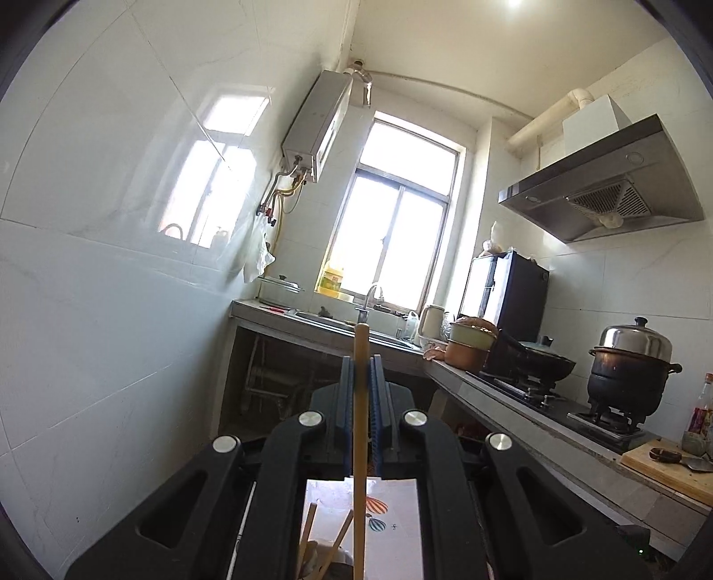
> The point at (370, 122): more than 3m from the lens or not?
No.
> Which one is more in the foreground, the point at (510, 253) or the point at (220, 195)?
point at (220, 195)
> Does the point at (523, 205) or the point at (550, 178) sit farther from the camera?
point at (523, 205)
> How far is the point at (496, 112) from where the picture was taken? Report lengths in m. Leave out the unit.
1.59
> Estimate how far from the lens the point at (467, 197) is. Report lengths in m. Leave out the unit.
1.87
